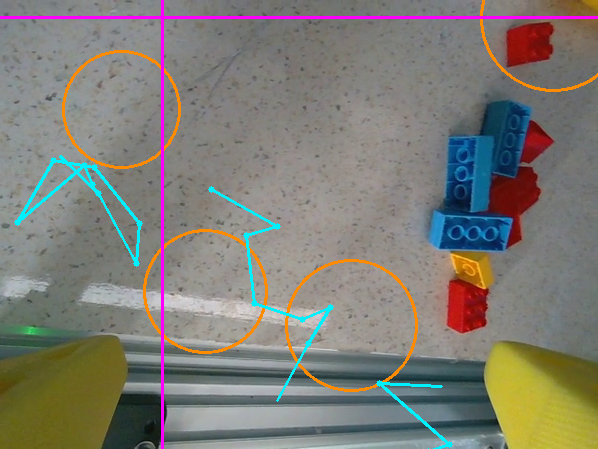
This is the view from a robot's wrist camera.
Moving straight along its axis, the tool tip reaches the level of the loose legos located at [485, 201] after 0.221 m.
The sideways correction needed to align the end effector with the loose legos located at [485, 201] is 0.155 m to the right.
